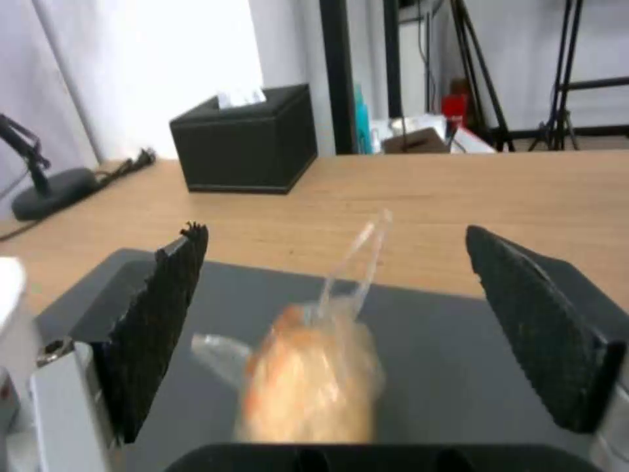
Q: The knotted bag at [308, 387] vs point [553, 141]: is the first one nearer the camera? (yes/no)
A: Yes.
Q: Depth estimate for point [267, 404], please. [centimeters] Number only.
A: 18.3
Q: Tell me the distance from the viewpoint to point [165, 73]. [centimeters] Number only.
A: 64.1
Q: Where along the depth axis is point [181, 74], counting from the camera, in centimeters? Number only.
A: 62.7
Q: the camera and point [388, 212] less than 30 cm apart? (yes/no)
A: No.
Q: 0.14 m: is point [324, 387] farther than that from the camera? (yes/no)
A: Yes.
